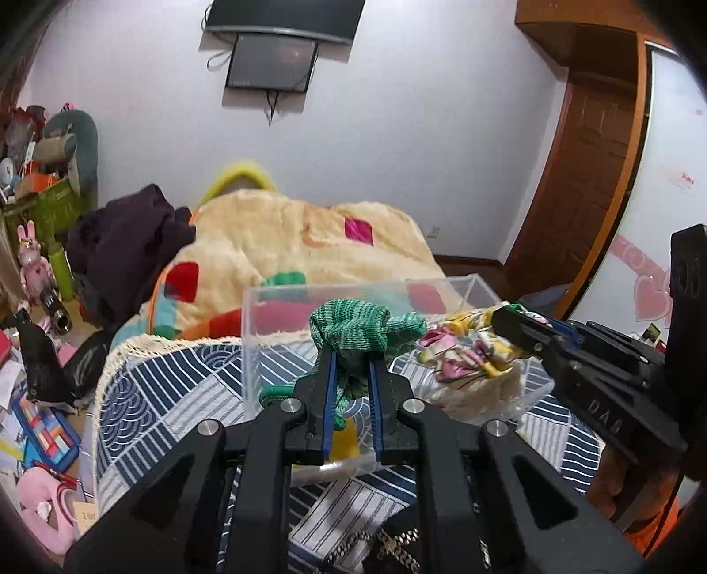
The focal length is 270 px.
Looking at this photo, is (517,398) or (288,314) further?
(288,314)

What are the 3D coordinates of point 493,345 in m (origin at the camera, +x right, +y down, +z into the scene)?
(0.088, 0.038, 0.154)

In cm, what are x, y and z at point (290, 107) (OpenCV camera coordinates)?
(-31.6, -89.0, 111.9)

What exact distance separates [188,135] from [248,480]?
1.496 meters

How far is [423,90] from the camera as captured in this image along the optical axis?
1219mm

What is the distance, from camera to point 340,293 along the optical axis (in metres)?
0.260

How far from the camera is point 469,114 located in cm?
136.6

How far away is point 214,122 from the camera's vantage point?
1031 millimetres

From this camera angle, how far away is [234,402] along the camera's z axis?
0.211 m

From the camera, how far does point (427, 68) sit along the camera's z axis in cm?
113.3

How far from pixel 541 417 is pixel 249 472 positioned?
12.54 inches

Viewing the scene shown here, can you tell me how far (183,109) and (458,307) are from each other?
1451 mm

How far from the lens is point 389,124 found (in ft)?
4.309

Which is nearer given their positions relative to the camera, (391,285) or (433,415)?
(433,415)

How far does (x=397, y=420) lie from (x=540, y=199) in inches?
94.81

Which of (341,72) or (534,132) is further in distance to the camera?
(534,132)

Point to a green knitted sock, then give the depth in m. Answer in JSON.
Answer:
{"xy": [354, 322], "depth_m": 0.115}

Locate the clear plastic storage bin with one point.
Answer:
(274, 353)

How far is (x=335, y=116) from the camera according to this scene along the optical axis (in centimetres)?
121.2
